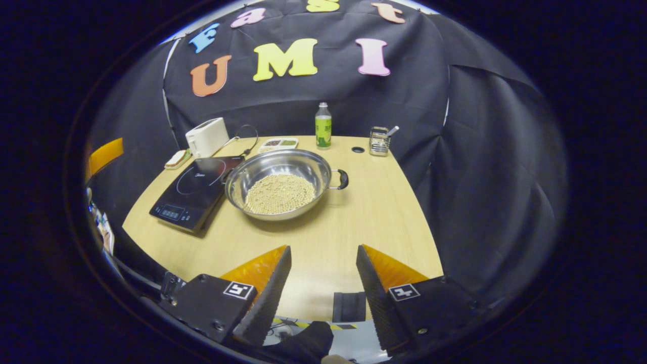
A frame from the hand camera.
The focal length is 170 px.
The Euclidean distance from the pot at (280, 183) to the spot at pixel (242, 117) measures 65.8 centimetres.
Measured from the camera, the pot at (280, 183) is 46.4 centimetres away.
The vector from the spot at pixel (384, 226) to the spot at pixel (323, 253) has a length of 15.7 centimetres.
